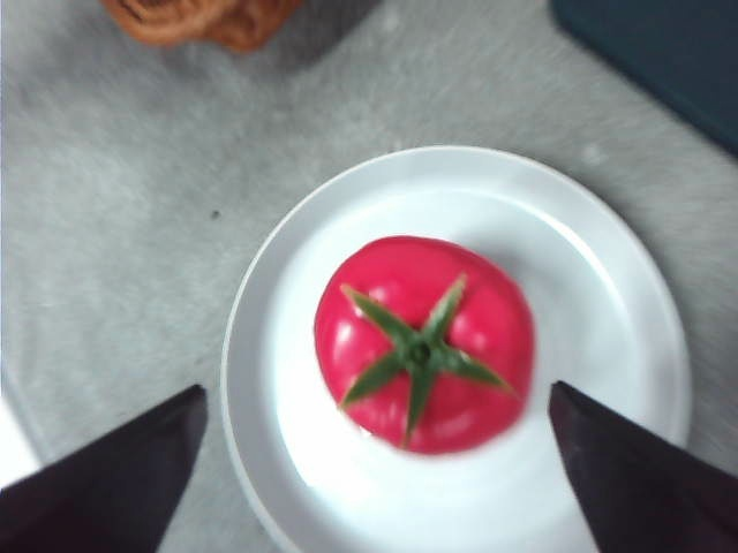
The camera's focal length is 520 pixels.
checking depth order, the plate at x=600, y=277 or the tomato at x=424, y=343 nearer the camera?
The tomato is the nearer one.

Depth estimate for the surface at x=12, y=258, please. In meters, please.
Close to 0.315 meters.

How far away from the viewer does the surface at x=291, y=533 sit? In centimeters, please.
The camera is 21.5 centimeters from the surface at x=291, y=533.

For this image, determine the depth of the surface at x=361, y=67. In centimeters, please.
Roughly 27.1 centimeters.

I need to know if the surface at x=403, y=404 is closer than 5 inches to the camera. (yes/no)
no

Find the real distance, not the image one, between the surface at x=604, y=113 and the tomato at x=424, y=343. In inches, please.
The distance is about 5.5 inches.

